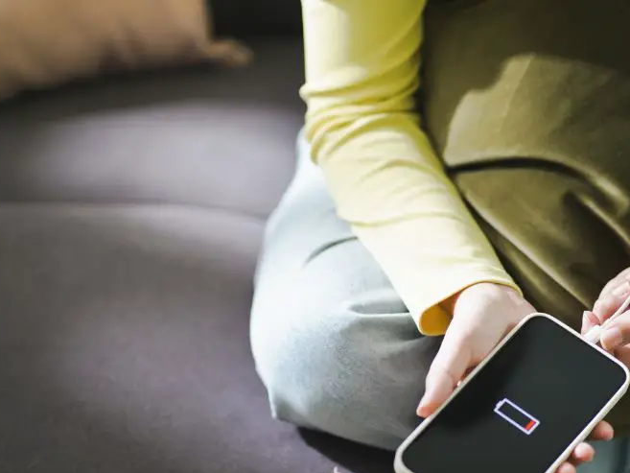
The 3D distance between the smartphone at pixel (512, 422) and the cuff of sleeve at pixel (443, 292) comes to 11 centimeters.
